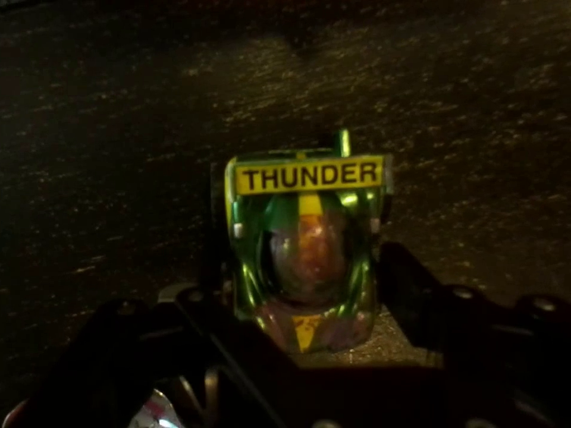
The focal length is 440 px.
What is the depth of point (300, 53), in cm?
17.5
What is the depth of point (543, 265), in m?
0.192
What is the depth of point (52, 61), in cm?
17.3
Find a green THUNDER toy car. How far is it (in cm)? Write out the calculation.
Location: (306, 197)
Endpoints: (228, 246), (376, 238)
Apparent size = √((376 − 228)² + (246 − 238)²) = 148 px
Actual size ≈ 5.2 cm
Distance = focal length × actual size ÷ apparent size = 440 × 5.2 ÷ 148 = 15.5 cm
